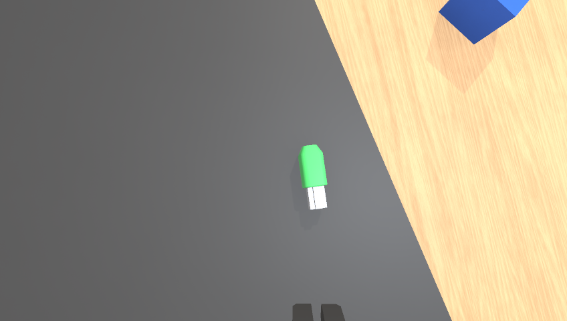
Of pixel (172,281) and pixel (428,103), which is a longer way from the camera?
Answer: Pixel (428,103) is further.
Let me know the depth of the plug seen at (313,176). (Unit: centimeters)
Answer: Close to 20.5 centimetres.
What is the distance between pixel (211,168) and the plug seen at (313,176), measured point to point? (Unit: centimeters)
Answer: ~7.0 centimetres
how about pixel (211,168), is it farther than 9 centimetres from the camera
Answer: yes
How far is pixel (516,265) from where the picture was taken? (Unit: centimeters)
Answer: 23.0 centimetres or so.
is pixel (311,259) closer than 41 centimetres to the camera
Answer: yes
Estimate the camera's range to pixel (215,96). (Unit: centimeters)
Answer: The depth is 21.8 centimetres.
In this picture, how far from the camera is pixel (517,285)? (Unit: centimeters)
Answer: About 22.8 centimetres from the camera.
